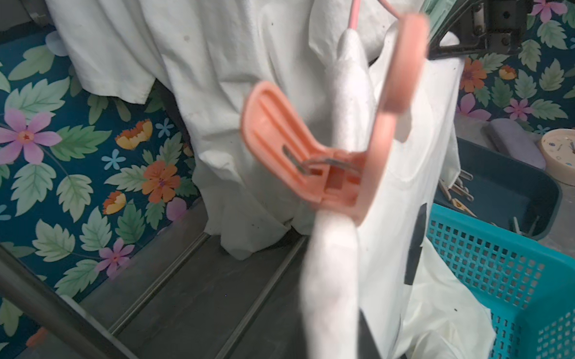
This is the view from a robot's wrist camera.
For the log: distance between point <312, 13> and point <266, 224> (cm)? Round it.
30
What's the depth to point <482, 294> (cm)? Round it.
45
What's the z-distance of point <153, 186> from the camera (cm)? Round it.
64
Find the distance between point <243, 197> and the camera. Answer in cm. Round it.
48
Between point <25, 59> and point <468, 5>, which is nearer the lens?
point <468, 5>
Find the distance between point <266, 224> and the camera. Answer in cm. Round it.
51
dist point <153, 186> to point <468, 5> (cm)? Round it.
57
